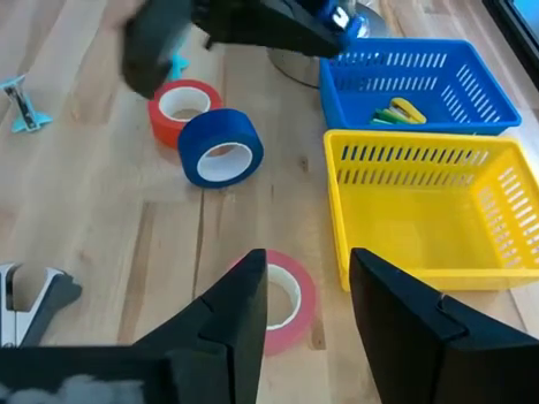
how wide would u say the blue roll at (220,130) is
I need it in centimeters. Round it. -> approx. 6cm
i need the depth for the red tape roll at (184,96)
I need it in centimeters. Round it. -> approx. 33cm
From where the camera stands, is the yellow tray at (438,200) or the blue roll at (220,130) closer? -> the blue roll
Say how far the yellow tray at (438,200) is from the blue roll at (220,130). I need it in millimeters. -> approx. 188mm
